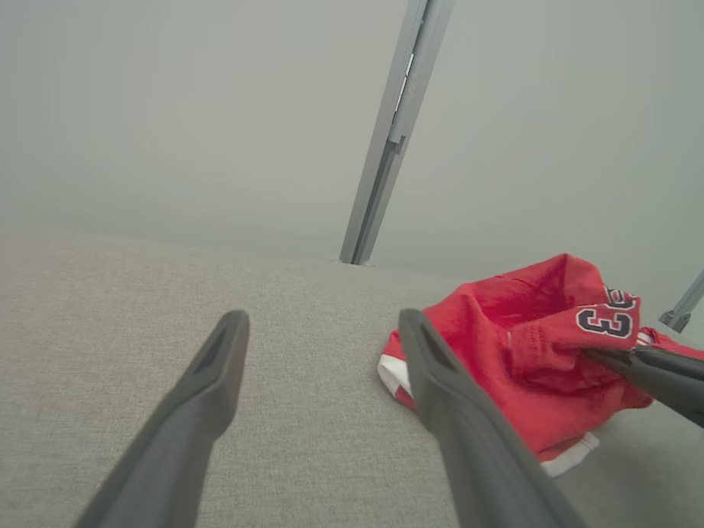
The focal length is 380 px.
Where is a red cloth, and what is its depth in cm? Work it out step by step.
Position in the image: (543, 385)
Edges: (510, 273), (606, 420)
Apparent size = √((606 − 510)² + (420 − 273)²) = 176 px
Actual size ≈ 12.2 cm
Distance from the camera = focal length × actual size ÷ apparent size = 380 × 12.2 ÷ 176 = 26.3 cm
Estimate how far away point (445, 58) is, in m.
0.66
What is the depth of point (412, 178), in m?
0.76
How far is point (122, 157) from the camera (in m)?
0.64
